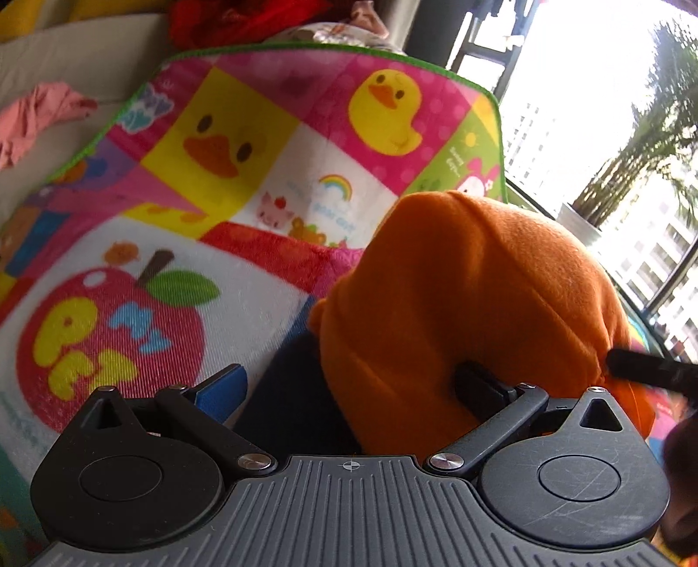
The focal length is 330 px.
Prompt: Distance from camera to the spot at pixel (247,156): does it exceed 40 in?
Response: no

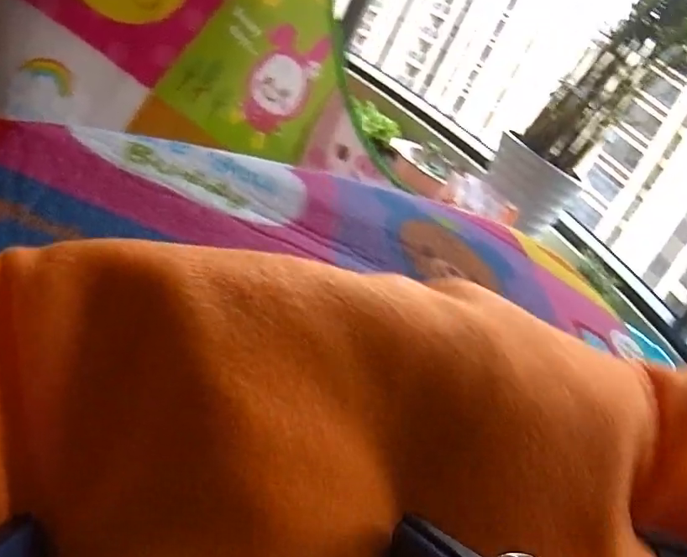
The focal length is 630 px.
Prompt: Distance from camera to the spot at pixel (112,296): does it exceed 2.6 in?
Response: yes

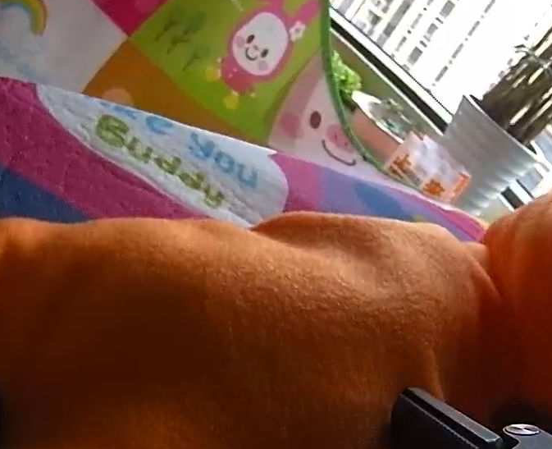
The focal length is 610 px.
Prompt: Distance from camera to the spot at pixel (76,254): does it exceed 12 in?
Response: no

